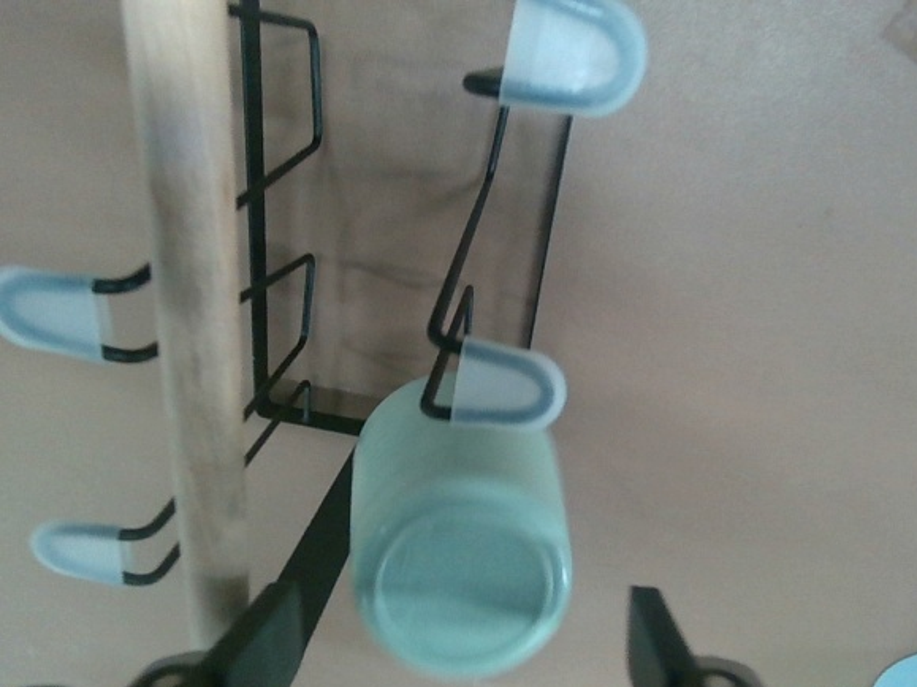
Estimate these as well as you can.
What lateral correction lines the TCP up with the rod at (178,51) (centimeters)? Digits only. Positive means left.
+3.5
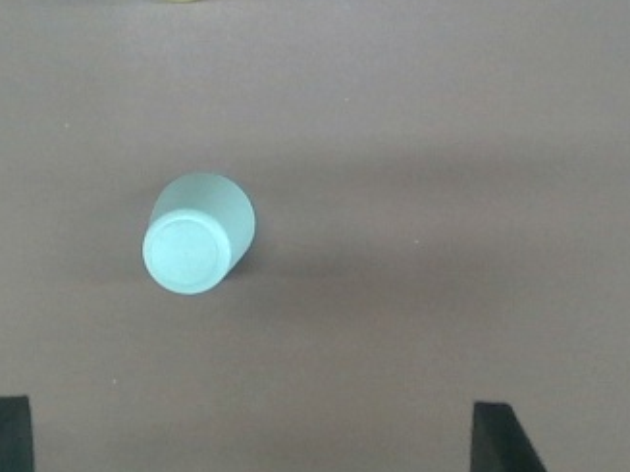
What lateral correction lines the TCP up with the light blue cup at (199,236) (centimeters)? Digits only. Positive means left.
+5.6
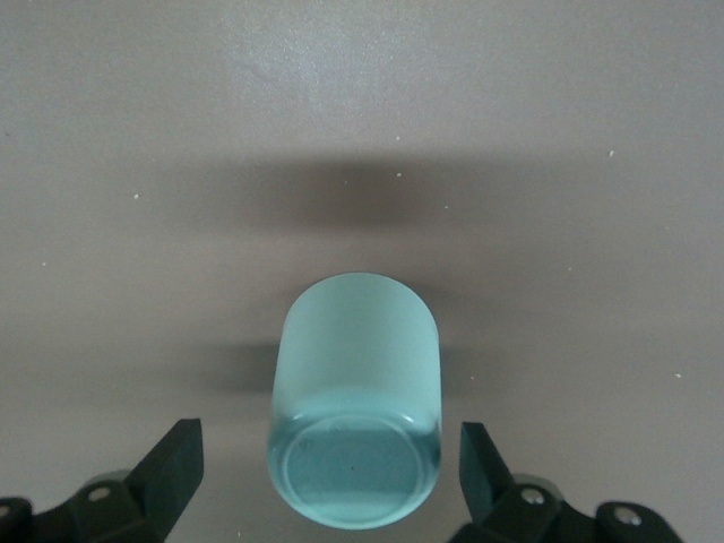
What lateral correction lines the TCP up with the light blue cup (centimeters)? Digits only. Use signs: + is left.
-0.7
